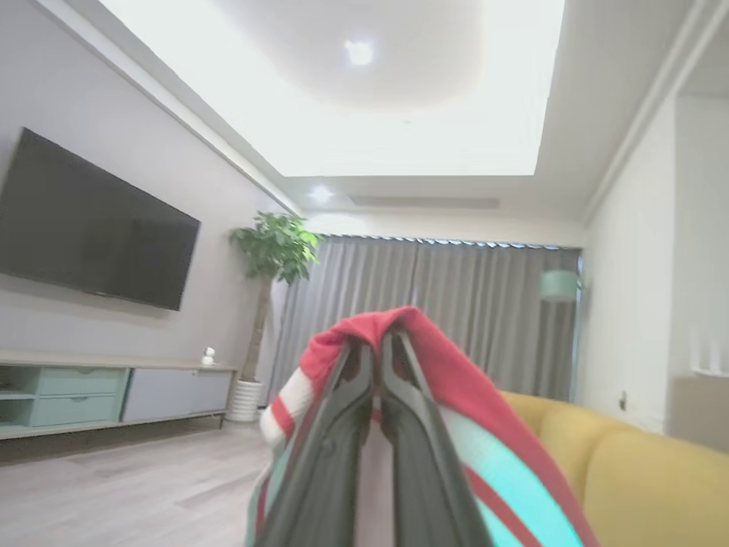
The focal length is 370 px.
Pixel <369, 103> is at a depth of 9 ft.
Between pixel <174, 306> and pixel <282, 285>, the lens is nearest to pixel <174, 306>.
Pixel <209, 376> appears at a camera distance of 9 ft.
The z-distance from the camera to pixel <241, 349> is 11 ft.
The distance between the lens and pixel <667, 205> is 5 ft.
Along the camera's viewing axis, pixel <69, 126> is 7 ft out.
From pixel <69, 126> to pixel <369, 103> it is 6 ft.
